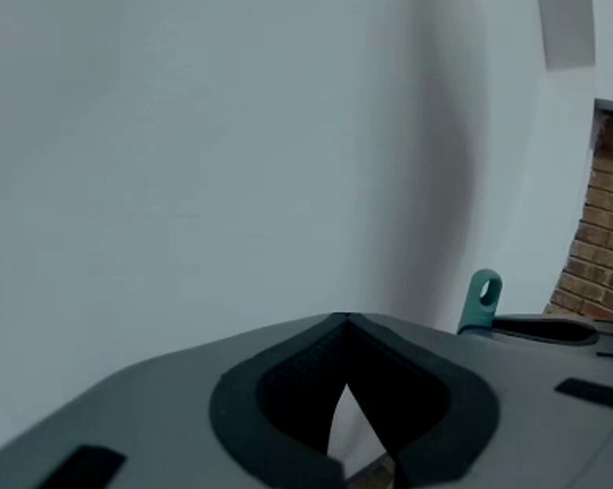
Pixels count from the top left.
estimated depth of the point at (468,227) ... 32.6 cm.
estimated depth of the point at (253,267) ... 15.9 cm.
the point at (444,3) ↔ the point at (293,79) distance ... 19.5 cm.
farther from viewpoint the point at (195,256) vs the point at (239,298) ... The point at (239,298).
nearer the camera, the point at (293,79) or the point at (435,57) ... The point at (293,79).
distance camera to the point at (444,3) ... 13.3 cm.
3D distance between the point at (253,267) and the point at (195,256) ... 3.8 cm.
